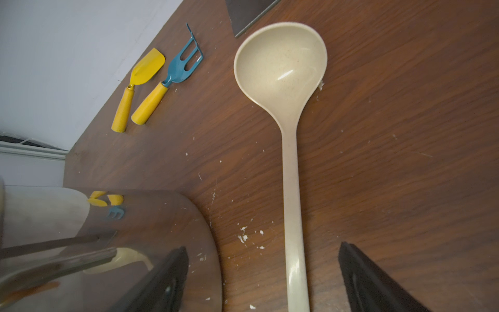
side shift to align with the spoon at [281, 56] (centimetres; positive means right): 2.5
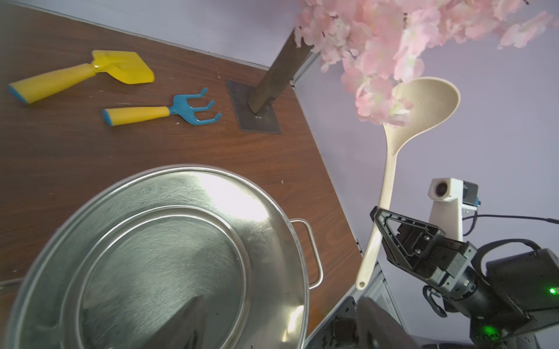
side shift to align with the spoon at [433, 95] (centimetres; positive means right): 20.9
